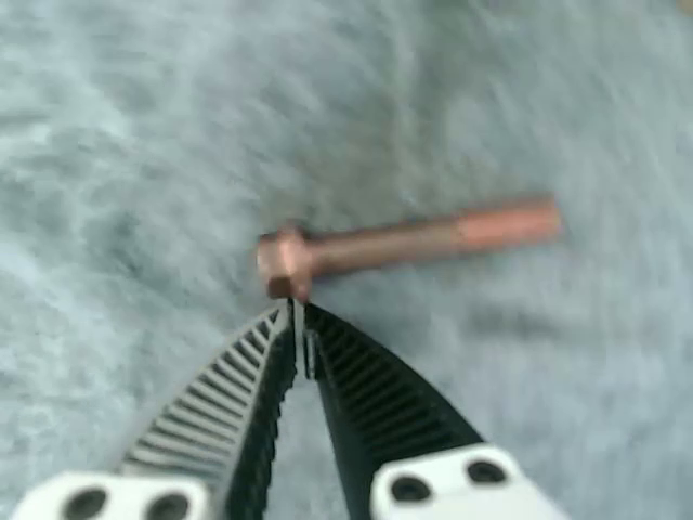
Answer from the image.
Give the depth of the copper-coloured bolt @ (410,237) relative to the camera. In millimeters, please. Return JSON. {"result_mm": 133}
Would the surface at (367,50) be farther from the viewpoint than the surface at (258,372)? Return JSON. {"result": true}
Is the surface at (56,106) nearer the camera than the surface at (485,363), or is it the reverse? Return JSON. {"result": "surface at (56,106)"}
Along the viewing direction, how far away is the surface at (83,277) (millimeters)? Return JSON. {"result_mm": 134}
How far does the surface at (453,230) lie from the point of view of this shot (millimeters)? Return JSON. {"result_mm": 133}
